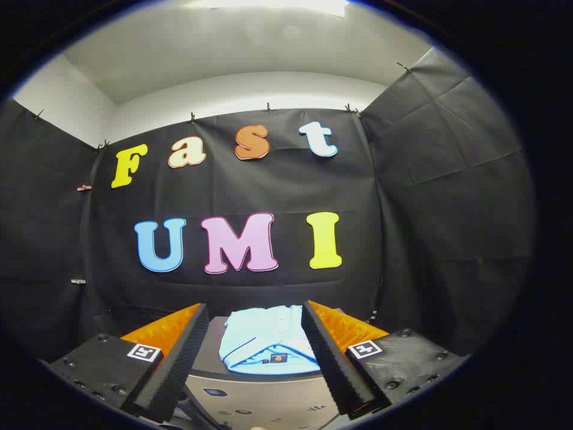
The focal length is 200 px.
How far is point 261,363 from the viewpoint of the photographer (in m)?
0.251

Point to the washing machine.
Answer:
(256, 403)

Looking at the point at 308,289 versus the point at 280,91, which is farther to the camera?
the point at 280,91

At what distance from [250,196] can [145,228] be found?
1.968 feet

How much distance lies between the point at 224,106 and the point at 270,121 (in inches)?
21.93

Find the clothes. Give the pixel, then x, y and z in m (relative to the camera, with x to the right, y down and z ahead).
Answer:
[265, 340], at (-0.030, 0.283, 0.309)

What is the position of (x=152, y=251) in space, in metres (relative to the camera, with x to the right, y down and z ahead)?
(-0.674, 0.212, 0.809)

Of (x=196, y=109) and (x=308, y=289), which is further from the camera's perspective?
(x=196, y=109)

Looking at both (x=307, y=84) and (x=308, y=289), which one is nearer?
(x=308, y=289)

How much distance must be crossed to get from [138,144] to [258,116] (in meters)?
0.827

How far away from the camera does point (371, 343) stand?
0.071 m

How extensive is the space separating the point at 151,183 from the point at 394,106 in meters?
1.471

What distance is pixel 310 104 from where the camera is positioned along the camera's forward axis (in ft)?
4.166

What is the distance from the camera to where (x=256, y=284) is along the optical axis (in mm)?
835

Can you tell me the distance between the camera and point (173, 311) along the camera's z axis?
2.441 feet

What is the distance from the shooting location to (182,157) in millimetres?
957

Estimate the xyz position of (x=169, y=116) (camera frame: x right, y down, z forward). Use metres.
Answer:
(-0.946, -0.996, 1.242)

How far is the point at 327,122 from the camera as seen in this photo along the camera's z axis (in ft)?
3.611

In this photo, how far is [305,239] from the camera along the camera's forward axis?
0.902 metres
